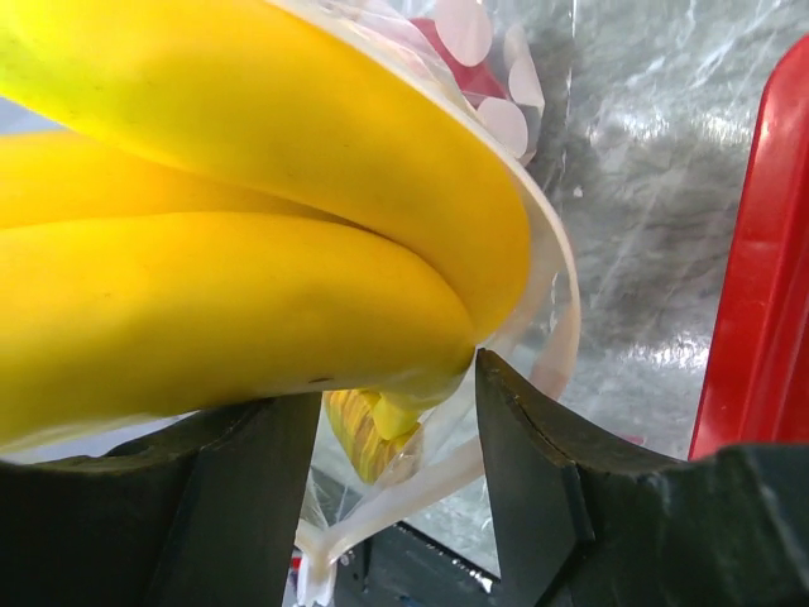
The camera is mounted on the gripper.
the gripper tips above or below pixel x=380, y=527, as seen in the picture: above
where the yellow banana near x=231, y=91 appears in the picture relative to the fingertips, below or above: above
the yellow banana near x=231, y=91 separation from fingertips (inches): 4
